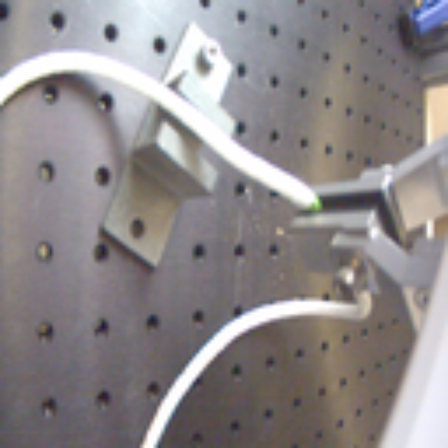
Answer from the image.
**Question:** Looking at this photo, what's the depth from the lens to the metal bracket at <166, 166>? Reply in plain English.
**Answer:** The depth is 15.0 cm.

